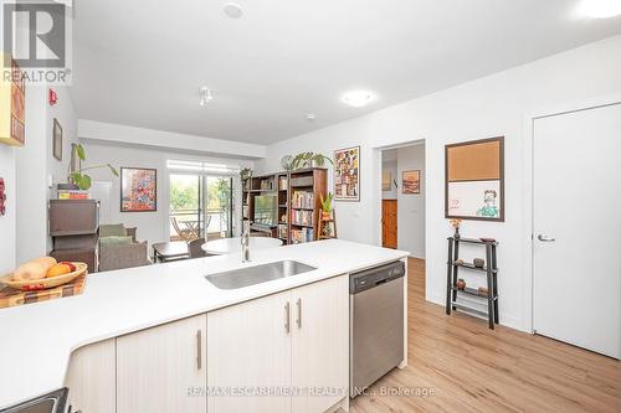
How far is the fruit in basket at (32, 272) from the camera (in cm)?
113.9
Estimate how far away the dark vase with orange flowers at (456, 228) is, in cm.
292.4
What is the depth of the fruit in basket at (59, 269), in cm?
122.9
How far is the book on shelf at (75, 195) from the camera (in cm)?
225.6
